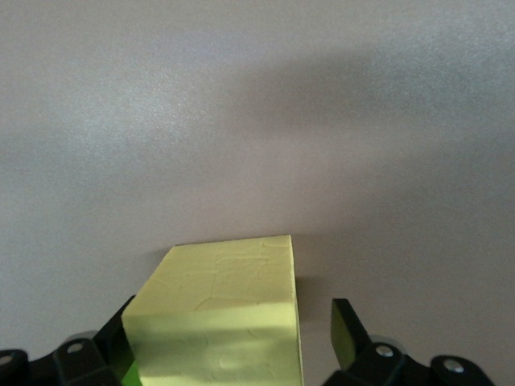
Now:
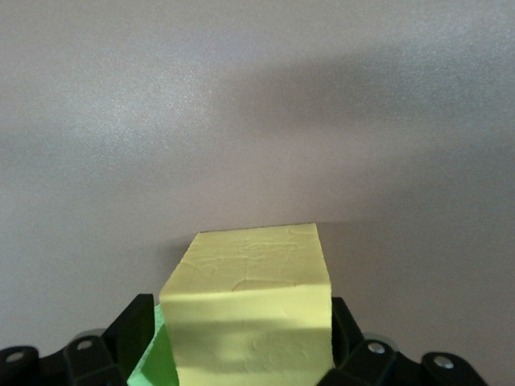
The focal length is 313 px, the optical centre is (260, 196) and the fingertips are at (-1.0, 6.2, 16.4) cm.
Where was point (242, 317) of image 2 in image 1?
[205, 336]
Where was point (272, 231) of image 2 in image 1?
[246, 243]
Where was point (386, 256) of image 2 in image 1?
[364, 266]
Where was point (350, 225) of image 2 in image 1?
[326, 236]
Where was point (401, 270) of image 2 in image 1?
[379, 280]
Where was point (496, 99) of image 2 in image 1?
[493, 97]
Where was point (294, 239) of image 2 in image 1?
[267, 252]
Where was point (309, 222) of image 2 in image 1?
[284, 233]
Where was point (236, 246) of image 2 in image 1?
[207, 260]
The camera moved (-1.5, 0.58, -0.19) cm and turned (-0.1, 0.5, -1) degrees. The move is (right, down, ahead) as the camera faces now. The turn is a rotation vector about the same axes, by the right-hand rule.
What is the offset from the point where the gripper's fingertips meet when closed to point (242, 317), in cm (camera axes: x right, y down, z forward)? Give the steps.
Match in image 1: (205, 336)
Lens distortion: small
Without the rotation = (205, 336) rotated by (0.1, -0.5, 1) degrees = (200, 335)
Parallax in x = 200 - 242 = -42 px
Pixels from centre = 200 - 260 = -60 px
Depth = (focal length * move right - pixels from centre * move ahead) / parallax = (313 * (-1.5) - (-60) * (-0.19)) / (-42) = (-469.5 - 11.4) / (-42) = -480.9 / (-42) = 11.4 cm
Right of the camera = (x - centre x) * depth / focal length = (242 - 260) * 11.4 / 313 = -0.7 cm
Down from the camera = (y - centre y) * depth / focal length = (317 - 196) * 11.4 / 313 = 4.4 cm
From the fingertips = (right, down, depth) - fingertips = (-0.7, 4.4, 11.4) - (-1.0, 6.2, 16.4) = (0.3, -1.8, -5.0) cm
Would the fingertips close on that exact spot? no
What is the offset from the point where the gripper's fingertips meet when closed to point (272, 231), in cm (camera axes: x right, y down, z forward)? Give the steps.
Match in image 1: (246, 243)
Lens distortion: small
Without the rotation = (246, 243) rotated by (0.1, -0.5, 1) degrees = (242, 242)
Parallax in x = 242 - 272 = -30 px
Pixels from centre = 242 - 260 = -18 px
Depth = (focal length * move right - pixels from centre * move ahead) / parallax = (313 * (-1.5) - (-18) * (-0.19)) / (-30) = (-469.5 - 3.42) / (-30) = -472.92 / (-30) = 15.8 cm
Right of the camera = (x - centre x) * depth / focal length = (272 - 260) * 15.8 / 313 = 0.6 cm
Down from the camera = (y - centre y) * depth / focal length = (231 - 196) * 15.8 / 313 = 1.8 cm
From the fingertips = (right, down, depth) - fingertips = (0.6, 1.8, 15.8) - (-1.0, 6.2, 16.4) = (1.6, -4.4, -0.6) cm
Would the fingertips close on that exact spot? no
